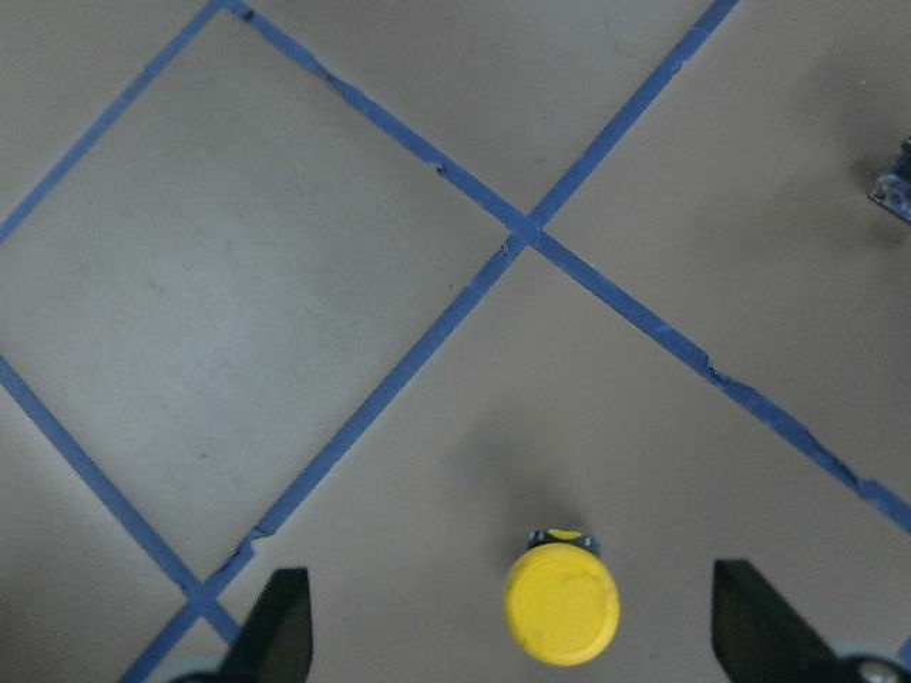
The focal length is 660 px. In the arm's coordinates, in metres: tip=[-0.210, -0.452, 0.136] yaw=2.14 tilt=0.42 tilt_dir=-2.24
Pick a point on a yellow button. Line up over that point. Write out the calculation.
Yellow button: pixel (561, 604)
Where the gripper would land: (530, 563)
Offset right in the image: about 0.011 m
Offset up in the image: about -0.015 m
Image right, in the arm's axes = (cos(yaw), sin(yaw)) = (cos(2.14), sin(2.14)) = (-0.539, 0.842)
Image up, in the arm's axes = (-sin(yaw), cos(yaw)) = (-0.842, -0.539)
Move = offset right * image right + offset up * image up = 0.011 * (-0.539, 0.842) + (-0.015) * (-0.842, -0.539) = (0.007, 0.017) m
Target = tip + move = (-0.210, -0.452) + (0.007, 0.017) = (-0.203, -0.435) m
Length of the move = sqrt(0.007^2 + 0.017^2) = 0.018 m
Already lined up (within 0.02 m)? 0.018 < 0.02, so yes
